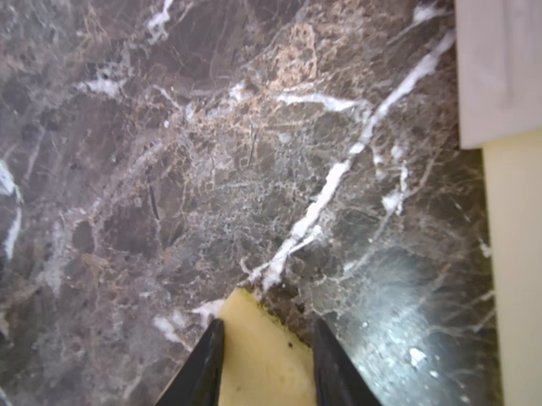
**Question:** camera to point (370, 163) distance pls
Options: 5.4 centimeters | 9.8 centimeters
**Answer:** 9.8 centimeters

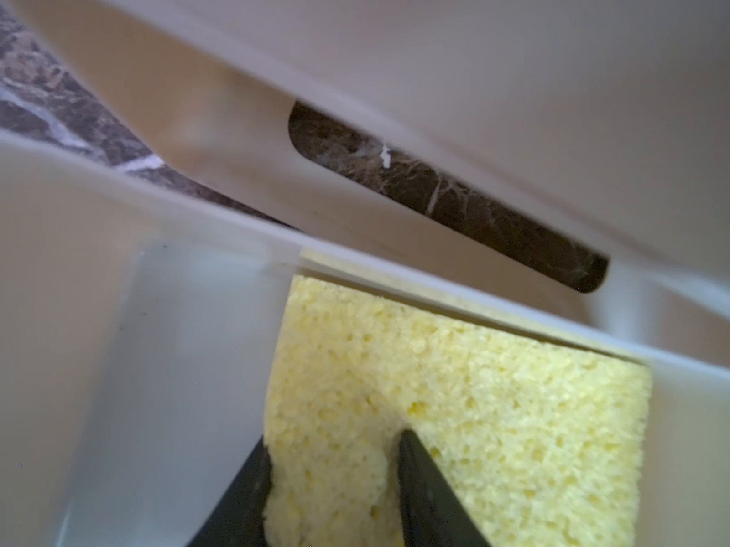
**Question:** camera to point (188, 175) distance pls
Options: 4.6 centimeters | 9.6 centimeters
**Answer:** 9.6 centimeters

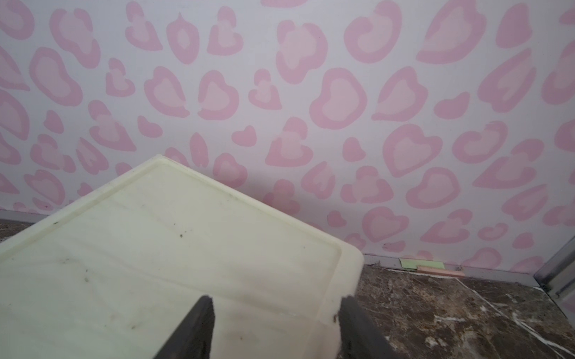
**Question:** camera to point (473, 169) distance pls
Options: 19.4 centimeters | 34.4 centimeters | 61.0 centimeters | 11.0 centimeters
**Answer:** 34.4 centimeters

